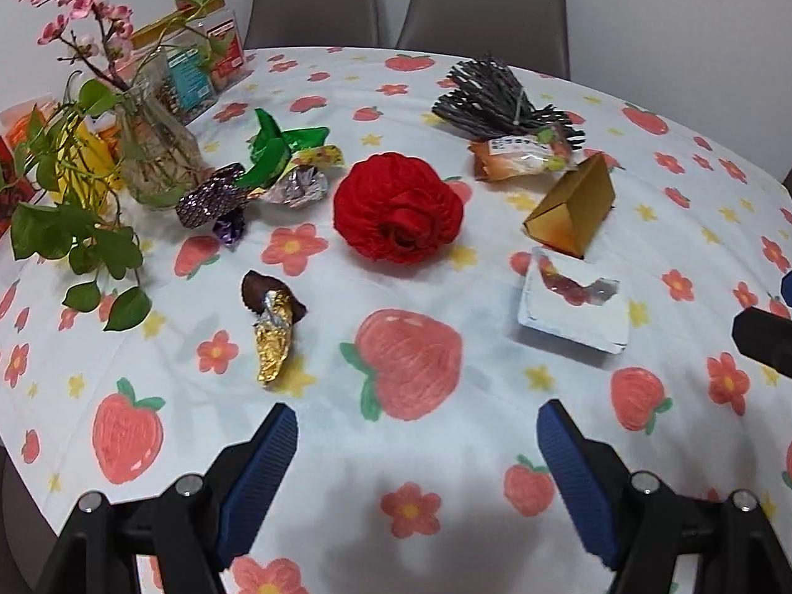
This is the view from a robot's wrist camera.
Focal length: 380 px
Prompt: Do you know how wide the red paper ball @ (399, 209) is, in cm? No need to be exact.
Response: 8 cm or so.

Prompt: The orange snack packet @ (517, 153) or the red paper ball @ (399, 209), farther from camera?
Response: The orange snack packet is farther.

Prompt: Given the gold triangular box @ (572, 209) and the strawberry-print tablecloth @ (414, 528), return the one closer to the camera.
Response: The strawberry-print tablecloth is in front.

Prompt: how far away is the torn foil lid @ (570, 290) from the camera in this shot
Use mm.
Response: It's roughly 245 mm from the lens.

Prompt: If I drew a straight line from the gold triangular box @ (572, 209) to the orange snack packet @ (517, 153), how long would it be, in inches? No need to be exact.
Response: Around 3 in.

